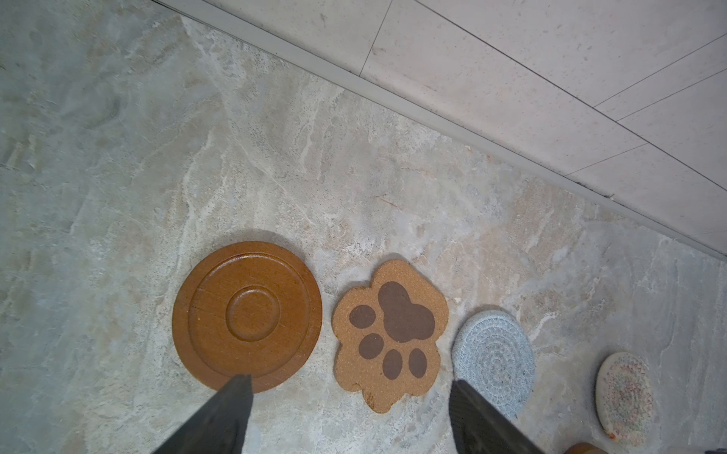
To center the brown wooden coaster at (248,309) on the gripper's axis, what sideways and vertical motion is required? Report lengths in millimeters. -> left by 84 mm, then down by 51 mm
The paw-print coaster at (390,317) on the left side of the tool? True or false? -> false
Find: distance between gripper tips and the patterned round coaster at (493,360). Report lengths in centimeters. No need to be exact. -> 24 cm
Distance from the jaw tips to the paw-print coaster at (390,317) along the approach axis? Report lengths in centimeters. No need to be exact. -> 12 cm
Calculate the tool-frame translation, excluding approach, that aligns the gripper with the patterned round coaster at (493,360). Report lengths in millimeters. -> right by 148 mm, then down by 143 mm
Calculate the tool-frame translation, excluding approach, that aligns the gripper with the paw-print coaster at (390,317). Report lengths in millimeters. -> right by 34 mm, then down by 84 mm
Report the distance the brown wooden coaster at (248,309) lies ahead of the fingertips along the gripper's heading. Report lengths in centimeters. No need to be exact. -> 9 cm
